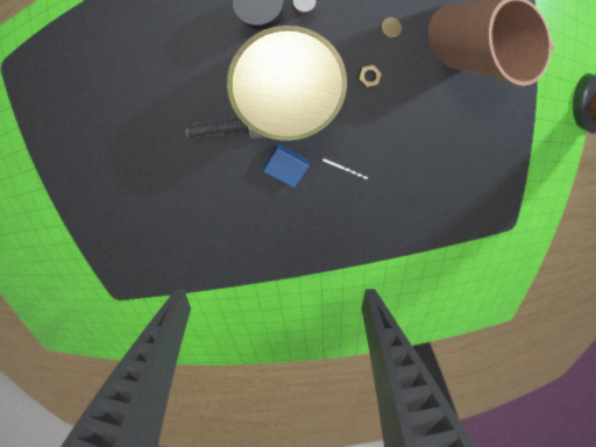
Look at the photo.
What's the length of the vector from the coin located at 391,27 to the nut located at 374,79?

0.058 meters

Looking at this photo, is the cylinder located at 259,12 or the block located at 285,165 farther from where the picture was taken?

the block

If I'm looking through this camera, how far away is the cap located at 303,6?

0.202 meters

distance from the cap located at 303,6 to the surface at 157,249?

0.327 meters

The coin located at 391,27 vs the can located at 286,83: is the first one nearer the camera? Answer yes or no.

no

